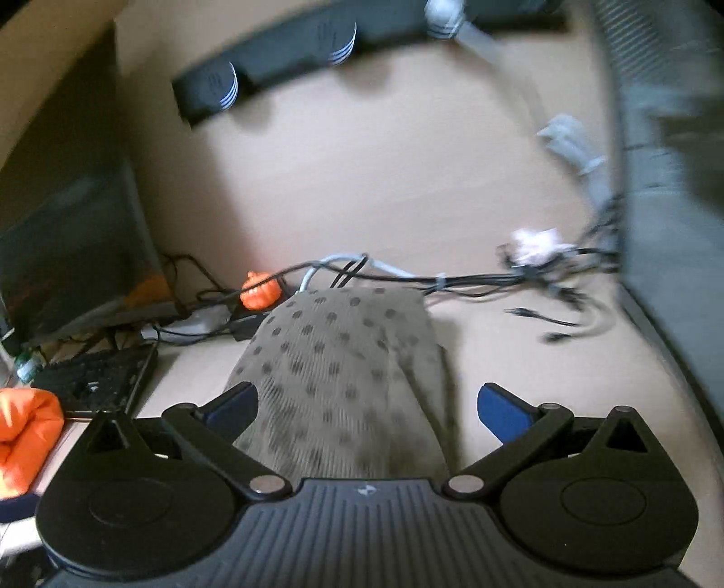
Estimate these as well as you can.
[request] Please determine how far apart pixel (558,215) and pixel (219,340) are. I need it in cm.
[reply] About 46cm
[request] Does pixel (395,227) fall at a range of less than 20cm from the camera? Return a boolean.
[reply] False
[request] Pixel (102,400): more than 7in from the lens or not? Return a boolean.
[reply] True
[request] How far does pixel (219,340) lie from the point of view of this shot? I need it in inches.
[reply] About 16in
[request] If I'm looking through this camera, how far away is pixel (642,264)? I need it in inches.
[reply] About 8in
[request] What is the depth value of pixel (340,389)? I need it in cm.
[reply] About 22cm
